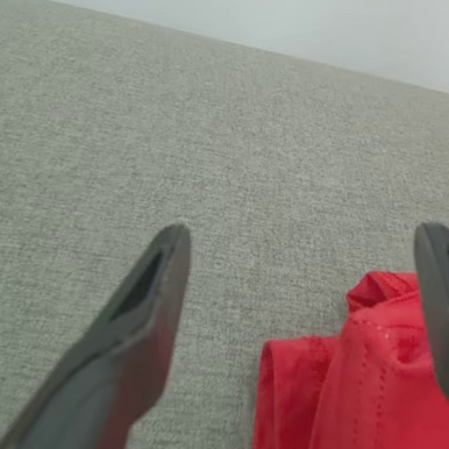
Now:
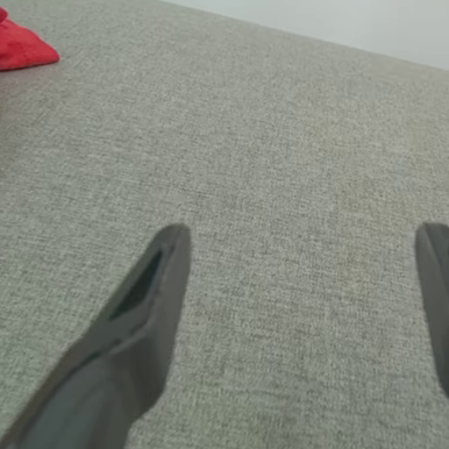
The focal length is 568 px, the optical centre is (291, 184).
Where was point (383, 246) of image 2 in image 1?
[310, 306]
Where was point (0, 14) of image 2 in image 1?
out of view
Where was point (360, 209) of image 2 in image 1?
[284, 262]
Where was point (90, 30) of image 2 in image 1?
out of view
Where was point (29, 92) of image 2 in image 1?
out of view
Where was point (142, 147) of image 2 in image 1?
[27, 198]
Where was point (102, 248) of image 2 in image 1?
out of view
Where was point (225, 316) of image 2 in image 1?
hidden
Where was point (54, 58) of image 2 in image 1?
out of view
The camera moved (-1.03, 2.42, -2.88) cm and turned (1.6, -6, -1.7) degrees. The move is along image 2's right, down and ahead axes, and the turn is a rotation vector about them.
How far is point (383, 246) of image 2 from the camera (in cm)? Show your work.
Same point in image 1: (310, 306)
Lens distortion: small
Without the rotation = (310, 306) rotated by (-1.6, 6, 1.7) degrees = (366, 325)
Shift in y = 325 - 246 = 79 px
Pixels from centre = 325 - 184 = 141 px
Depth = (focal length · move down - pixels from centre · move ahead) / shift = (568 · 2.42 - 141 · (-2.88)) / 79 = (1374.56 - (-406.08)) / 79 = 1780.64 / 79 = 22.5 cm
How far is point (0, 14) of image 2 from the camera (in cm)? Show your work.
Same point in image 1: out of view, so can't triangulate
Estimated depth ≈ 27.4 cm
